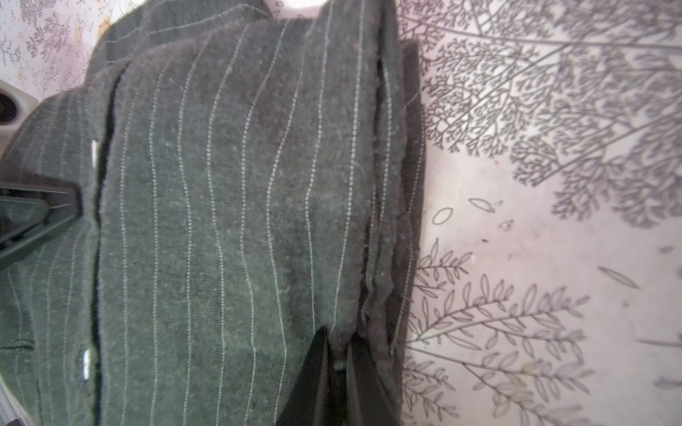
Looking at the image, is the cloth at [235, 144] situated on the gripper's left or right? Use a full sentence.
Horizontally, the cloth at [235, 144] is offset from the gripper to the left.

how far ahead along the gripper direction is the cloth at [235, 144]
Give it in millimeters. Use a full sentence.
Depth-wise, along the approach, the cloth at [235, 144] lies in front of the fingers by 26 mm.

